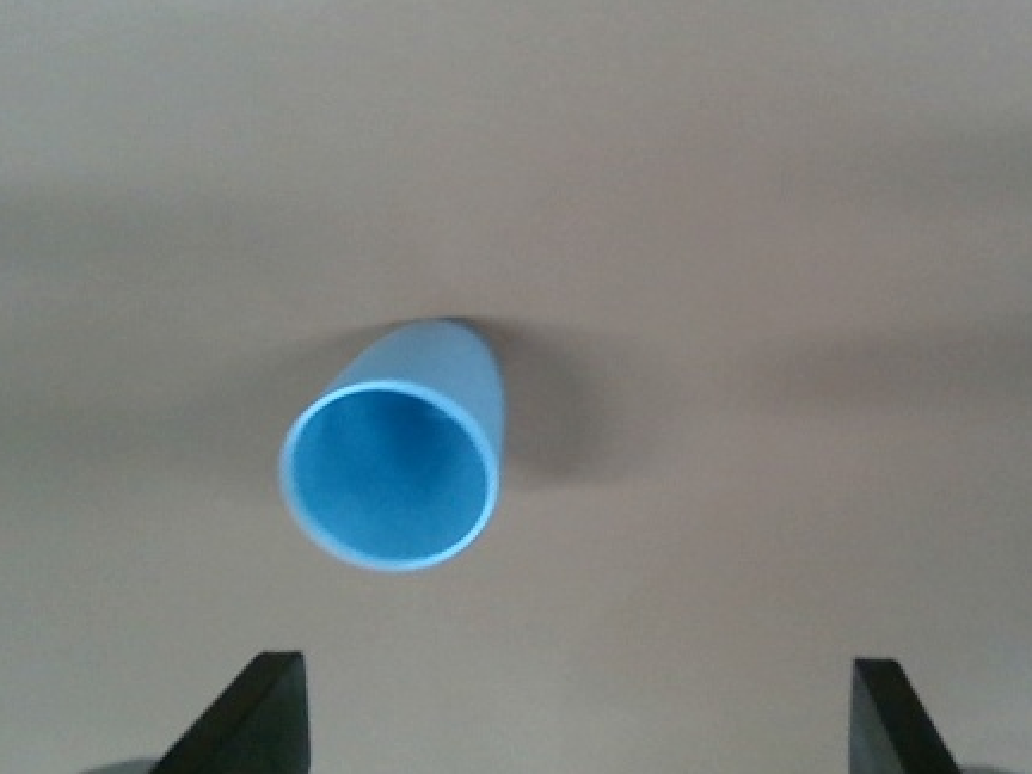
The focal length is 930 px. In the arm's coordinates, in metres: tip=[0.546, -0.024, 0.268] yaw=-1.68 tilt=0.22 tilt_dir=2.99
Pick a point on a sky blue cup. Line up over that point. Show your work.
Sky blue cup: at (390, 457)
Spot straight below the gripper: (622, 276)
Offset right in the picture ≈ -0.106 m
Offset up in the picture ≈ -0.073 m
Picture right, in the arm's axes = (cos(yaw), sin(yaw)) = (cos(-1.68), sin(-1.68)) = (-0.109, -0.994)
Picture up, in the arm's axes = (-sin(yaw), cos(yaw)) = (0.994, -0.109)
Move = offset right · picture right + offset up · picture up = -0.106 · (-0.109, -0.994) + (-0.073) · (0.994, -0.109) = (-0.061, 0.113) m
Goal = tip + move = (0.546, -0.024) + (-0.061, 0.113) = (0.485, 0.089) m
Length of the move = √((-0.061)² + 0.113²) = 0.128 m
Lined up already (within 0.02 m)? 0.128 ≥ 0.02, so no
